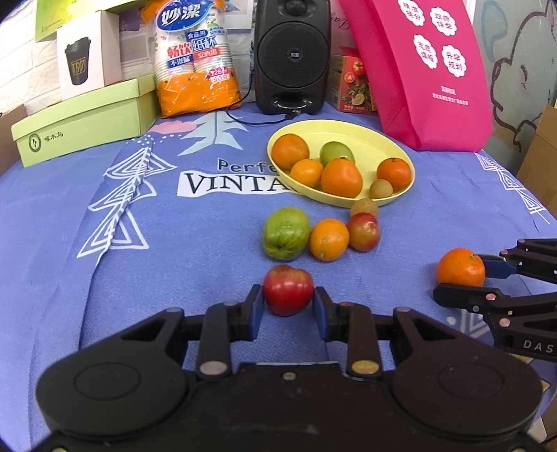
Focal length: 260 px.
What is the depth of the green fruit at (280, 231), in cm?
19.4
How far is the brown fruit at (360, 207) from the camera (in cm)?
24.1
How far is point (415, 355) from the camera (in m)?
0.060
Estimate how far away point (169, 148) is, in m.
0.319
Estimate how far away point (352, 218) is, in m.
0.213
